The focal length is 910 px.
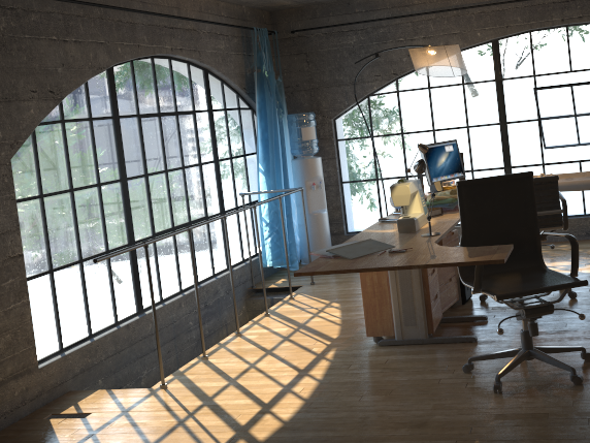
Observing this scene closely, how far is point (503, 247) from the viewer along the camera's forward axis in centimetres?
416

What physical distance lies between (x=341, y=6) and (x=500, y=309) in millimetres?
3926

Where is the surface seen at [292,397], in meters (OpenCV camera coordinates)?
(-0.01, 0.91, 4.82)

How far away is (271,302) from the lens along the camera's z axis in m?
7.93

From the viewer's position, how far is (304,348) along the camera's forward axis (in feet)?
18.9

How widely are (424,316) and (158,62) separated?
24574mm

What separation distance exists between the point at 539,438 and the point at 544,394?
1.80 feet

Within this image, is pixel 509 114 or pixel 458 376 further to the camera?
pixel 509 114

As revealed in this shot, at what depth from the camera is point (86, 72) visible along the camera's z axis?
5.88m

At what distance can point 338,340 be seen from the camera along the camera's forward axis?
5859mm

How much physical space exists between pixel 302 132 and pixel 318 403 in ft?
14.7

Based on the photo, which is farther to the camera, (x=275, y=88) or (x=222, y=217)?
(x=275, y=88)

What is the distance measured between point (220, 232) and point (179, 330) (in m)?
15.5

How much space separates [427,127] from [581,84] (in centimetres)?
1615

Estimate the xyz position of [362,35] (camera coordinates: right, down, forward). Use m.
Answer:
(0.66, -1.81, 8.77)

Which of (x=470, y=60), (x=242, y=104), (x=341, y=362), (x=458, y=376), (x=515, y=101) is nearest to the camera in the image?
(x=458, y=376)

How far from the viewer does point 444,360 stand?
16.7 ft

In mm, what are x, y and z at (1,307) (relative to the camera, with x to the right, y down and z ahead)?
(-1537, 444, 4996)

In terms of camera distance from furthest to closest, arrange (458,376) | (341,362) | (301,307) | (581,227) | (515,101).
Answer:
(515,101) > (581,227) > (301,307) > (341,362) > (458,376)

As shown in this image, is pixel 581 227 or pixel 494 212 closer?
pixel 494 212

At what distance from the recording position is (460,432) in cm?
398

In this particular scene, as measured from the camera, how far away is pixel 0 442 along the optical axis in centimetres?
474

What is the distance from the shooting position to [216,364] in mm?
5685
